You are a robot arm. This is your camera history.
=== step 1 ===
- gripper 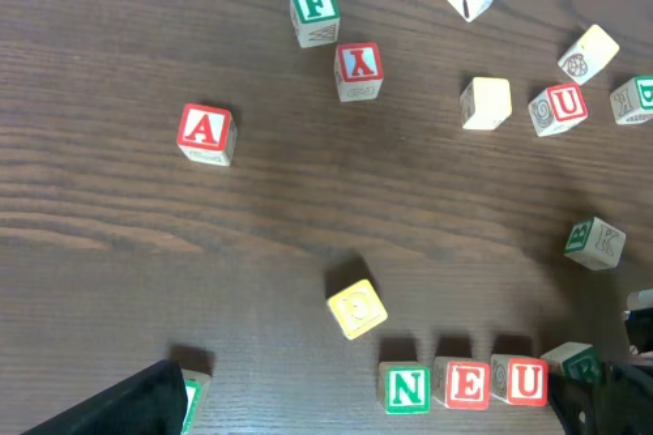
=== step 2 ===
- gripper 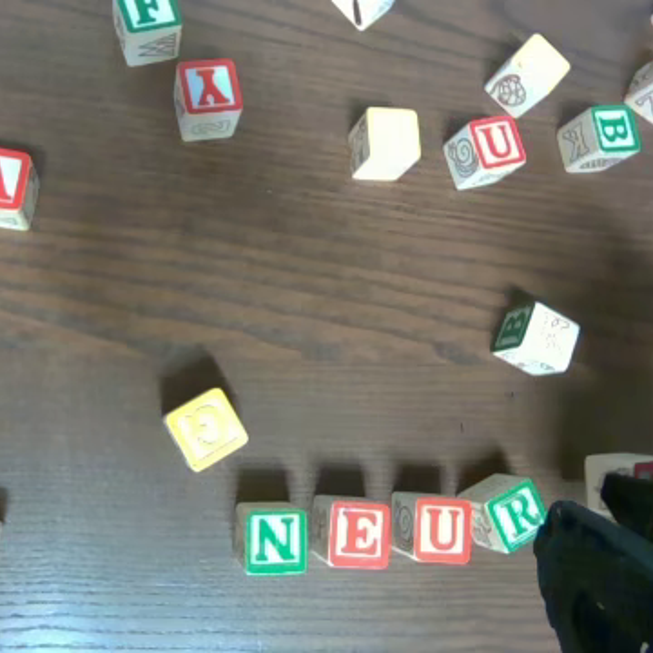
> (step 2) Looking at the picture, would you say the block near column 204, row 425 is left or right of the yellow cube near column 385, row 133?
Left.
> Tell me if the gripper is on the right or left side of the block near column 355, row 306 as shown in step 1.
Right.
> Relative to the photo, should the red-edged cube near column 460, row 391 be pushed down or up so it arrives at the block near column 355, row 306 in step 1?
Up.
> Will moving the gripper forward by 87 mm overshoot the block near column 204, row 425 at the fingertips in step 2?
No.
